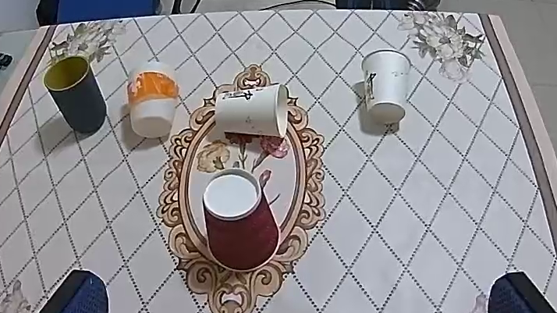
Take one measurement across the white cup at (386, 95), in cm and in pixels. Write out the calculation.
Physical size ≈ 10.9 cm
Opposite edges: (386, 49), (386, 123)
Size in the image = 123 − 49 = 74 px
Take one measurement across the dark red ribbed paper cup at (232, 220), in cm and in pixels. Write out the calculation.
Physical size ≈ 7.4 cm
Opposite edges: (206, 228), (271, 211)
Size in the image = √((271 − 206)² + (228 − 211)²) = 67 px
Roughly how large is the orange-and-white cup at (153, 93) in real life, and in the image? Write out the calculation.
Physical size ≈ 11.1 cm
Opposite edges: (153, 61), (153, 137)
Size in the image = 137 − 61 = 76 px
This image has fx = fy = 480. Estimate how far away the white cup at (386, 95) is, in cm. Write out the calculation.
Depth = focal length × physical size / size in the image = 480 × 10.9 / 74 = 70.7 cm
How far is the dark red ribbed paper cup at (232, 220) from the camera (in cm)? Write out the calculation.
Depth = focal length × physical size / size in the image = 480 × 7.4 / 67 = 53.0 cm
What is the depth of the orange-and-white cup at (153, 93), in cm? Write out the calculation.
Depth = focal length × physical size / size in the image = 480 × 11.1 / 76 = 70.1 cm
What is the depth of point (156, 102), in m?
0.650
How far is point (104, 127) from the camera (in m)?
0.705
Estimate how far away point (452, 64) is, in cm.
77.1
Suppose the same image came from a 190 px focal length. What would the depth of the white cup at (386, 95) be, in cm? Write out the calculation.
Depth = focal length × physical size / size in the image = 190 × 10.9 / 74 = 28.0 cm
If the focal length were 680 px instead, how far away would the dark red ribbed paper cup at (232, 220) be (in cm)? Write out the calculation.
Depth = focal length × physical size / size in the image = 680 × 7.4 / 67 = 75.1 cm
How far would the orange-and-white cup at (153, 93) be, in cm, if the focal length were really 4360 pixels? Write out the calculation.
Depth = focal length × physical size / size in the image = 4360 × 11.1 / 76 = 636.8 cm
